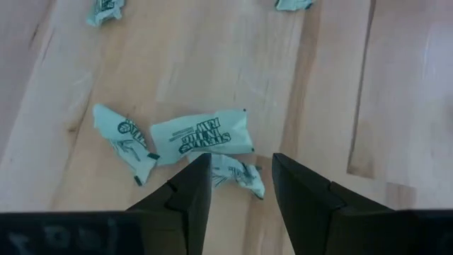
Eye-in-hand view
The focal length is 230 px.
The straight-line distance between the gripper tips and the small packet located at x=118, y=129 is 8.7 cm.
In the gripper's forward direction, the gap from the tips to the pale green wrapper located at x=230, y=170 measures 2.5 cm.
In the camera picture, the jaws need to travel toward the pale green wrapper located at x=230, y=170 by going down.
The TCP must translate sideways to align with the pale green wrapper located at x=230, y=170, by 0.7 cm to the left.
